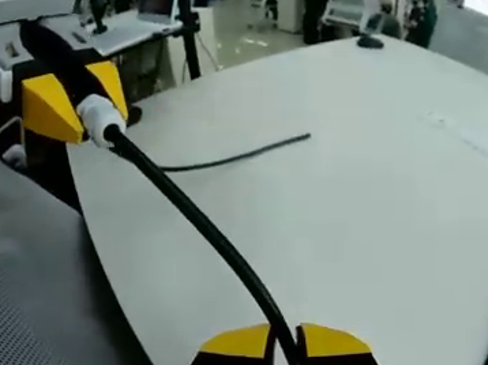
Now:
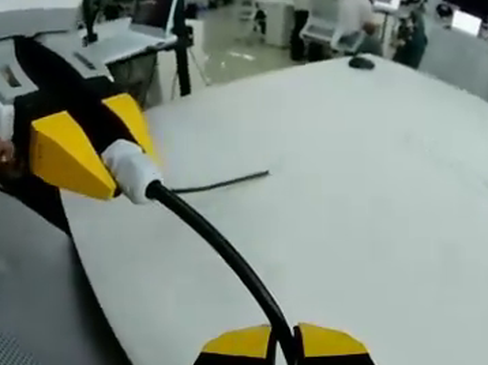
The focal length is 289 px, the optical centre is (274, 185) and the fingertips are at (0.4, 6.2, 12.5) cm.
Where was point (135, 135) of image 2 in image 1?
[109, 92]
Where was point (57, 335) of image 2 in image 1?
[68, 316]
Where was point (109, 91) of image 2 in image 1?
[94, 59]
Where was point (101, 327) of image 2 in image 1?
[112, 308]
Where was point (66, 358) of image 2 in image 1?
[76, 340]
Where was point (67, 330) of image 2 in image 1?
[78, 311]
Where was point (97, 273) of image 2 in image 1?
[106, 251]
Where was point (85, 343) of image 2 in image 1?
[95, 324]
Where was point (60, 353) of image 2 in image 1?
[71, 335]
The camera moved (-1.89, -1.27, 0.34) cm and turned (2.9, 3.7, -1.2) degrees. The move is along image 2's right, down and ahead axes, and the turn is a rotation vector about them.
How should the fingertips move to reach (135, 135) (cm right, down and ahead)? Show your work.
Match in image 1: (109, 92)
Lens distortion: too large to triangulate
Depth by eye ~ 13.1 cm
Right of the camera ~ -6.9 cm
Down from the camera ~ -2.5 cm
Offset = (right, down, depth) - fingertips = (-6.9, -2.5, 13.1) - (0.4, 6.2, 12.5) = (-7.3, -8.7, 0.6) cm
If I closed now, would that point be between the fingertips? no
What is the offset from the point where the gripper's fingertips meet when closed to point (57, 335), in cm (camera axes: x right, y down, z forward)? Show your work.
Match in image 1: (68, 316)
Lens distortion: too large to triangulate
Depth by eye ~ 18.2 cm
Right of the camera ~ -20.0 cm
Down from the camera ~ 13.8 cm
Offset = (right, down, depth) - fingertips = (-20.0, 13.8, 18.2) - (0.4, 6.2, 12.5) = (-20.4, 7.6, 5.7) cm
If I closed now, would that point be between the fingertips? no
